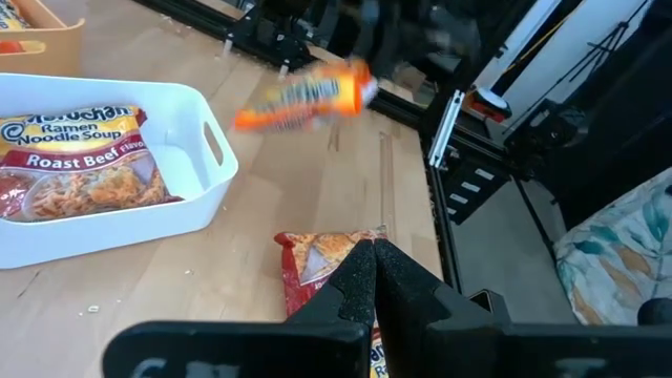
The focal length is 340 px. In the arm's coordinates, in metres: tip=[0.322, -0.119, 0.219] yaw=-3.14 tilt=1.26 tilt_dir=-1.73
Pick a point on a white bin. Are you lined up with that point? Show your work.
White bin: pixel (40, 242)
Spot straight below the gripper: below the picture
Gap right in the picture ≈ -0.160 m
Gap up in the picture ≈ 0.091 m
Picture right, in the arm's axes = (cos(yaw), sin(yaw)) = (cos(-3.14), sin(-3.14)) = (-1.000, -0.002)
Picture up, in the arm's axes = (-sin(yaw), cos(yaw)) = (0.002, -1.000)
Move = gap right * picture right + gap up * picture up = -0.160 * (-1.000, -0.002) + 0.091 * (0.002, -1.000) = (0.160, -0.091) m
Goal = tip + move = (0.322, -0.119) + (0.160, -0.091) = (0.482, -0.210) m
Distance to move = sqrt(0.160^2 + (-0.091)^2) = 0.184 m
Lined up (within 0.02 m)? 0.184 >= 0.02, so no
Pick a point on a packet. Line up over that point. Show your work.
Packet: pixel (78, 164)
Spot straight below the gripper: below the picture
Gap right in the picture ≈ -0.167 m
Gap up in the picture ≈ 0.151 m
Picture right, in the arm's axes = (cos(yaw), sin(yaw)) = (cos(-3.14), sin(-3.14)) = (-1.000, -0.002)
Picture up, in the arm's axes = (-sin(yaw), cos(yaw)) = (0.002, -1.000)
Move = gap right * picture right + gap up * picture up = -0.167 * (-1.000, -0.002) + 0.151 * (0.002, -1.000) = (0.167, -0.151) m
Goal = tip + move = (0.322, -0.119) + (0.167, -0.151) = (0.489, -0.270) m
Distance to move = sqrt(0.167^2 + (-0.151)^2) = 0.225 m
Already lined up (within 0.02 m)? 0.225 >= 0.02, so no
